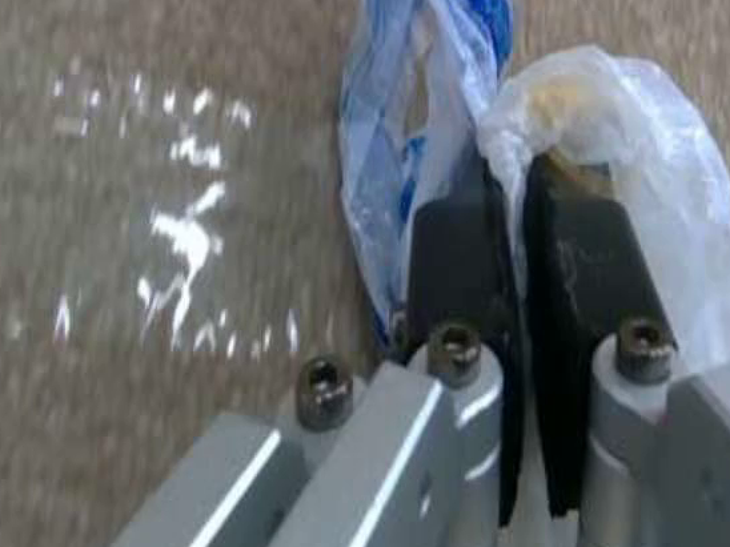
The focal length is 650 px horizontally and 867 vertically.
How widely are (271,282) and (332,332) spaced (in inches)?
0.62

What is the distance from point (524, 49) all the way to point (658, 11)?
0.054 meters

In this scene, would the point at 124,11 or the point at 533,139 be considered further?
the point at 124,11

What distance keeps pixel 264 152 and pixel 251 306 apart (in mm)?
26

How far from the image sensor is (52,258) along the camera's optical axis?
0.135 m

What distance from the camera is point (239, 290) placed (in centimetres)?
14.4

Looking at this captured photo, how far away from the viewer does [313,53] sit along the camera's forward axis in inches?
6.16

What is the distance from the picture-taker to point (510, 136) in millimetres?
121

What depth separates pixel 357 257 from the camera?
0.492ft

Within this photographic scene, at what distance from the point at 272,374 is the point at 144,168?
42 mm

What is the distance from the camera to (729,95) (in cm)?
19.4

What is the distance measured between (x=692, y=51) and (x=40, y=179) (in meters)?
0.181

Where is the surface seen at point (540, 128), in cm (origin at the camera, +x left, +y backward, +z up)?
(-3.4, -12.1, 2.1)

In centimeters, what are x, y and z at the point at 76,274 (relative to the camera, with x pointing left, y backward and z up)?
(5.5, -13.6, 0.0)

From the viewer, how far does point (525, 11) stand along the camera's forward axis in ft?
0.574

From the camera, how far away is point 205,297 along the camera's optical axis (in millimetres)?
141

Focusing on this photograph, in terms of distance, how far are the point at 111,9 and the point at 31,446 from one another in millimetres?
68

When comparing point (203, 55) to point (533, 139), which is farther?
point (203, 55)

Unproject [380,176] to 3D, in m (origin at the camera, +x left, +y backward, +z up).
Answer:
(-0.004, -0.144, 0.016)

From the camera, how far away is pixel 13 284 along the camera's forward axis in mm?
133
